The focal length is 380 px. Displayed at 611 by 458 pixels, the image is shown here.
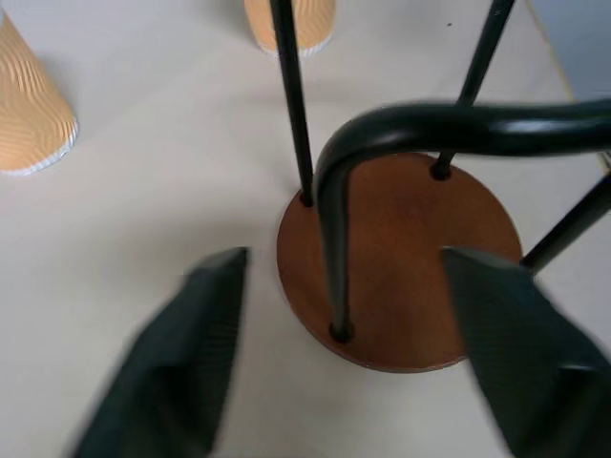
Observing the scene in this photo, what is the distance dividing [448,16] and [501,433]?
0.262 m

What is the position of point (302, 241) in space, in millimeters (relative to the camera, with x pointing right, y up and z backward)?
(-2, -5, -179)

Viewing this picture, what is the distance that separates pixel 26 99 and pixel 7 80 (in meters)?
0.013

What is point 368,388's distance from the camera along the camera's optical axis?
0.475 ft

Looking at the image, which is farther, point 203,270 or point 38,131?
point 38,131

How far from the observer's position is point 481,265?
0.275 feet

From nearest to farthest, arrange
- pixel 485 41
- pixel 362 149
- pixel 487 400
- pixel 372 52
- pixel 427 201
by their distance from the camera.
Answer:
1. pixel 362 149
2. pixel 487 400
3. pixel 485 41
4. pixel 427 201
5. pixel 372 52

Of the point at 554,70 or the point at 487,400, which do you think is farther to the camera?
the point at 554,70

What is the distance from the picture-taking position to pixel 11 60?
17.9 centimetres

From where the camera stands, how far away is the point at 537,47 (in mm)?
230

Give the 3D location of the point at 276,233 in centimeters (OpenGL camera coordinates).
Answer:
(-1.4, -0.1, -18.7)

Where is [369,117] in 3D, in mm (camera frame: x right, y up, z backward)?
(10, 17, -58)

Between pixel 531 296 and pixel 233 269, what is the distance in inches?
2.44

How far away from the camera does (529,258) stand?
0.117 meters

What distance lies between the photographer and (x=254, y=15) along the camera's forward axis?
0.231 metres

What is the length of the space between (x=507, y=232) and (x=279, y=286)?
4.19 inches

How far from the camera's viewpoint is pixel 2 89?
0.180 meters

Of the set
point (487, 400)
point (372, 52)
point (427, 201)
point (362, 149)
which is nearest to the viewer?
point (362, 149)

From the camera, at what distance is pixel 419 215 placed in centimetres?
17.7

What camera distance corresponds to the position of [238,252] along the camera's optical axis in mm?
99

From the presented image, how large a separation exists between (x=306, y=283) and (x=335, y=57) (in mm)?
158

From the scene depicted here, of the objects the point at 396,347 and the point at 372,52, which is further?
the point at 372,52

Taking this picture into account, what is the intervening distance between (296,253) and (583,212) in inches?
4.50
